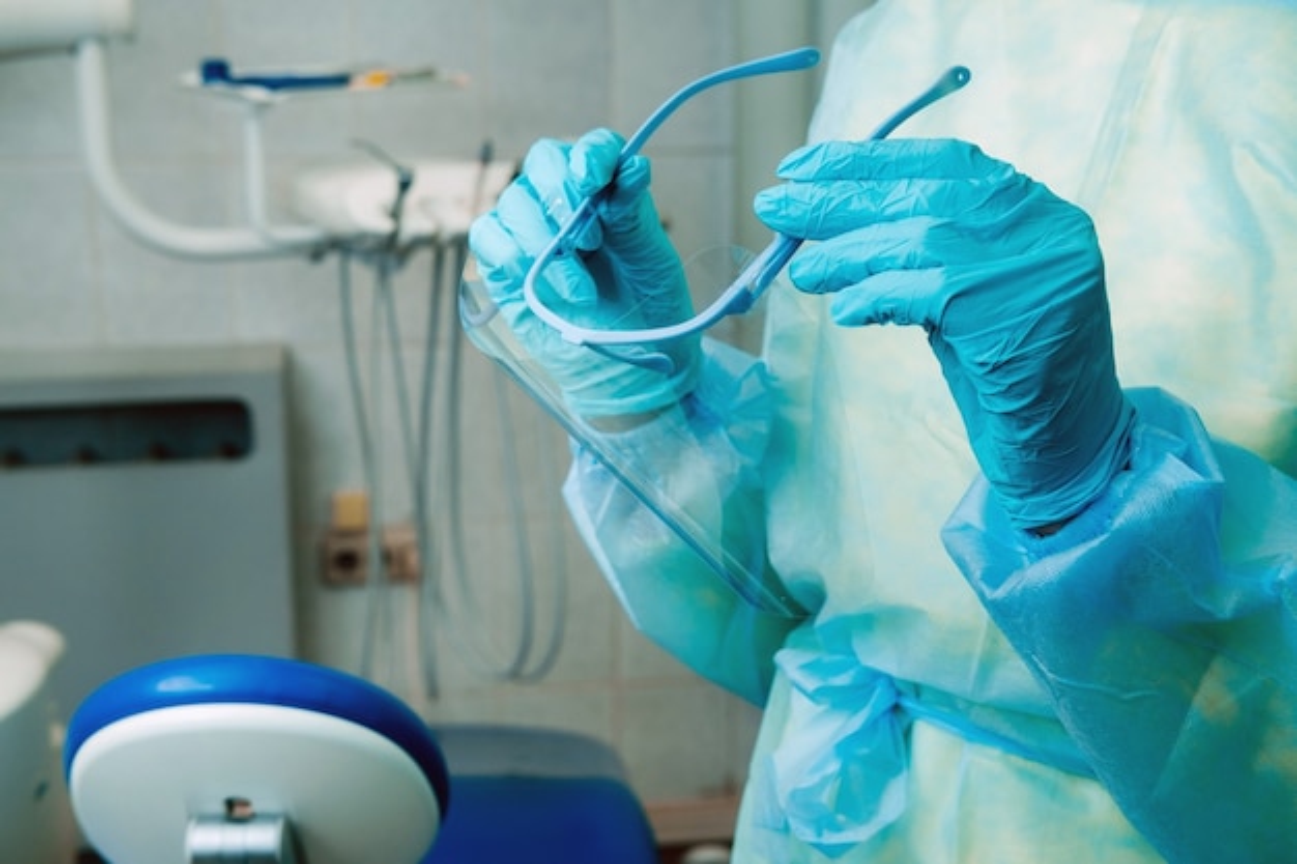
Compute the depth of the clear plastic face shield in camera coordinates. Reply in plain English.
The clear plastic face shield sits about 102.6 centimetres away.
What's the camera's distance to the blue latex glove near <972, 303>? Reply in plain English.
Approximately 91.9 centimetres.
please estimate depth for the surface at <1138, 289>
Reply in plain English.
Depth: 100.8 centimetres.
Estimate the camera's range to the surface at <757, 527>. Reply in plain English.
It's 112.1 centimetres away.
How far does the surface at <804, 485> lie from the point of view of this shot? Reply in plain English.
It's roughly 110.0 centimetres from the lens.
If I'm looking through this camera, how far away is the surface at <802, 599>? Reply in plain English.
The surface at <802, 599> sits about 113.5 centimetres away.
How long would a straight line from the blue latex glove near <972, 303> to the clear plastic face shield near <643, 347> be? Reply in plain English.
Looks like 17.6 centimetres.
